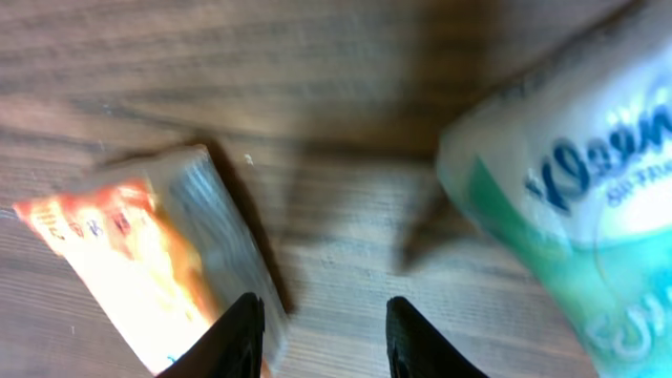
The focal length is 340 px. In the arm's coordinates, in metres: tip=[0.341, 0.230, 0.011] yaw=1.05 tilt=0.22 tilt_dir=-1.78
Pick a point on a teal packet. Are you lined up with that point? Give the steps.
Teal packet: at (595, 246)
Spot straight below the gripper: (343, 272)
Error right in the image ≈ 0.047 m
Error up in the image ≈ 0.041 m
Image right, in the arm's axes = (cos(yaw), sin(yaw)) = (cos(1.05), sin(1.05)) = (0.498, 0.867)
Image up, in the arm's axes = (-sin(yaw), cos(yaw)) = (-0.867, 0.498)
Move = error right × image right + error up × image up = 0.047 × (0.498, 0.867) + 0.041 × (-0.867, 0.498) = (-0.012, 0.061) m
Goal = tip + move = (0.341, 0.230) + (-0.012, 0.061) = (0.329, 0.291) m
Distance to move = √((-0.012)² + 0.061²) = 0.062 m
Lined up (within 0.02 m)? 0.062 ≥ 0.02, so no
